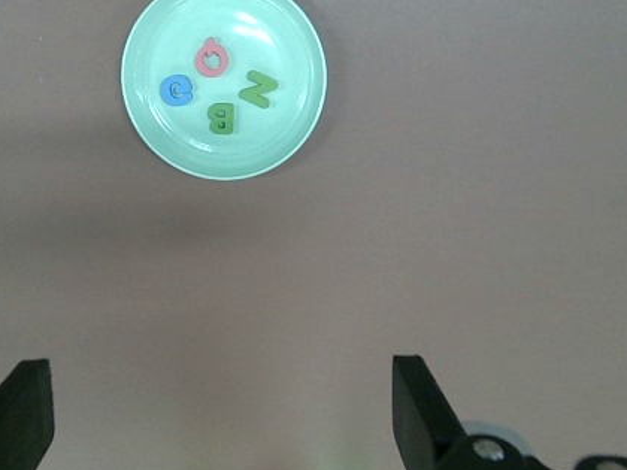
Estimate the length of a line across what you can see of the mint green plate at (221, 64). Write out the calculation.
Physical size ~ 19.9 cm
Edge pixels: (121, 77), (326, 77)
Size in the image = 326 - 121 = 205 px
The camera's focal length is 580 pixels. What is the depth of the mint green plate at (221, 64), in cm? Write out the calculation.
Depth = focal length * physical size / size in the image = 580 * 19.9 / 205 = 56.3 cm
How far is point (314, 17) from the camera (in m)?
0.57
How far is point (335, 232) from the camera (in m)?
0.61
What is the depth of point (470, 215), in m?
0.60
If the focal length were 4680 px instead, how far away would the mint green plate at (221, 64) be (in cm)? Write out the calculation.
Depth = focal length * physical size / size in the image = 4680 * 19.9 / 205 = 454.3 cm
